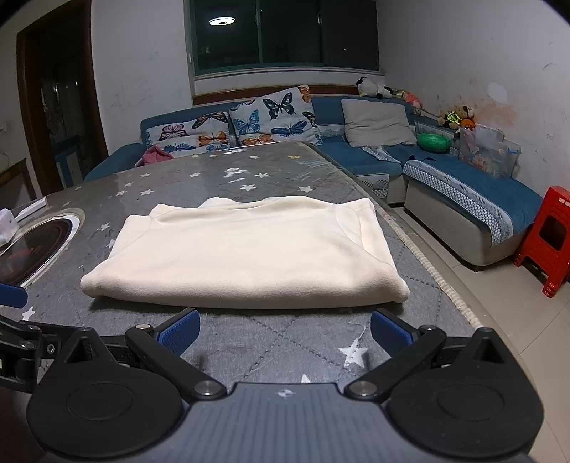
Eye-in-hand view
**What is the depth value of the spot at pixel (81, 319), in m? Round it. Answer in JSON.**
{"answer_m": 0.2}

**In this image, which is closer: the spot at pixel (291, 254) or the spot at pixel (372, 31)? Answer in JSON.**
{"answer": "spot at pixel (291, 254)"}

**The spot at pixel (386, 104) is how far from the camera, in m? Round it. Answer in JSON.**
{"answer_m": 1.8}

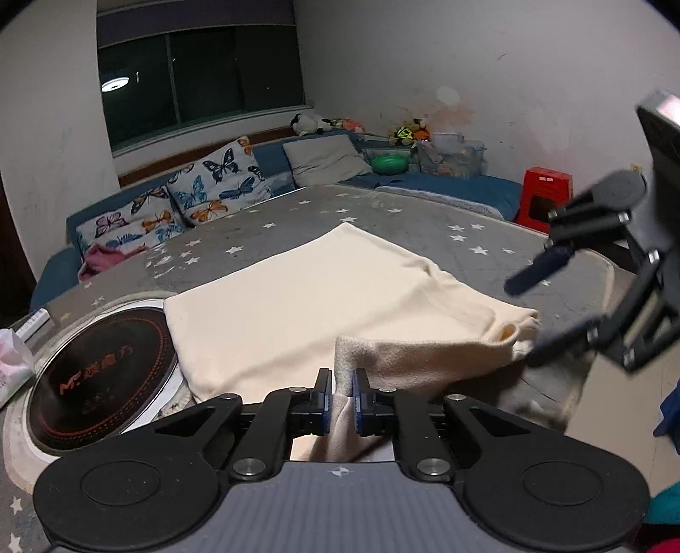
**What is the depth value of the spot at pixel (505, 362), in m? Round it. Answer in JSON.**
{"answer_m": 0.2}

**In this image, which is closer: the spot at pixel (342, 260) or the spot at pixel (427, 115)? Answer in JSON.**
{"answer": "spot at pixel (342, 260)"}

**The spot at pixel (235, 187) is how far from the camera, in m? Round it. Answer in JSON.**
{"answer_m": 1.8}

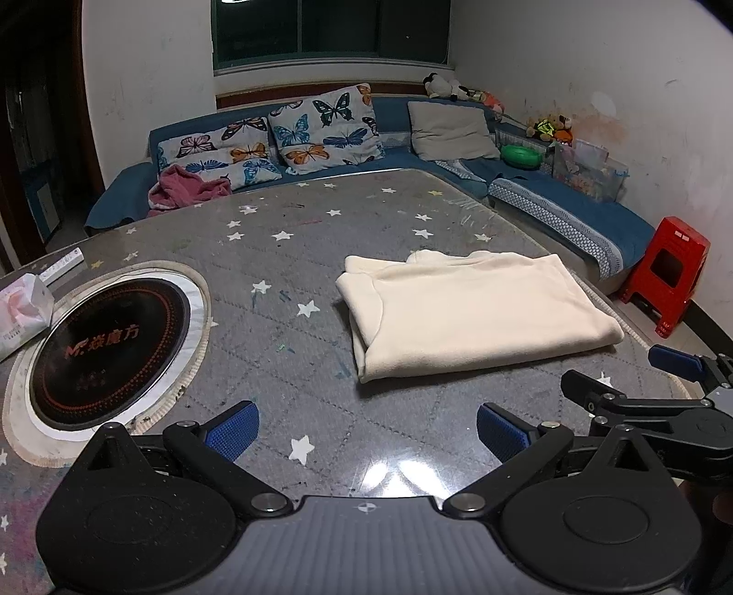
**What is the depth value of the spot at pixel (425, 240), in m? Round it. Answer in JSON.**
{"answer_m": 0.4}

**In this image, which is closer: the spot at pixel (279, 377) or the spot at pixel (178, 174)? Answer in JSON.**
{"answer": "spot at pixel (279, 377)"}

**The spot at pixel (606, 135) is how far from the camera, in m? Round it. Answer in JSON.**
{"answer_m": 1.4}

